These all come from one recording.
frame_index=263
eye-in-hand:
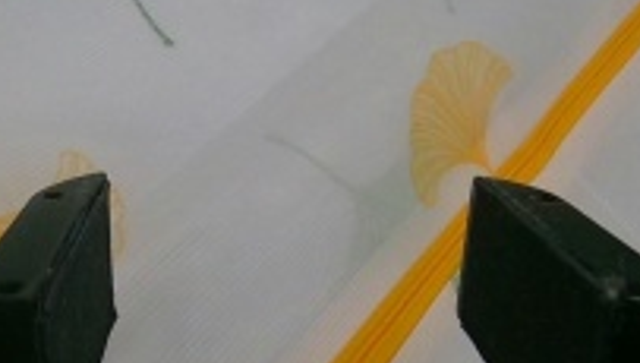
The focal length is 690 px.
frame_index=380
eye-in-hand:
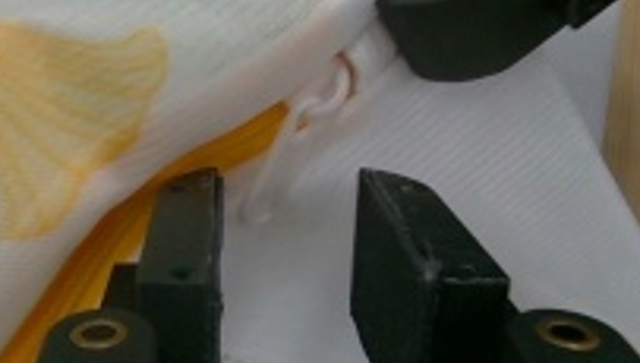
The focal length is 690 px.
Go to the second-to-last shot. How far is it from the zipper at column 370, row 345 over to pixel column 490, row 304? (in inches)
Pixel column 490, row 304 lies at a distance from the zipper at column 370, row 345 of about 3.3 inches.
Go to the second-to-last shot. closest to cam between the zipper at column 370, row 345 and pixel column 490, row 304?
In the comparison between the zipper at column 370, row 345 and pixel column 490, row 304, the closer to the camera is pixel column 490, row 304.
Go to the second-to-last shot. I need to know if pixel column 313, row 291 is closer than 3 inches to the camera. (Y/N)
N
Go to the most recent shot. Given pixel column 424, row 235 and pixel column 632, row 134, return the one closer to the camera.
Out of pixel column 424, row 235 and pixel column 632, row 134, closest to the camera is pixel column 424, row 235.
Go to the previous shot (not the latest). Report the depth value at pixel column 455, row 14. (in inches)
The distance between the lens and pixel column 455, row 14 is 9.1 inches.
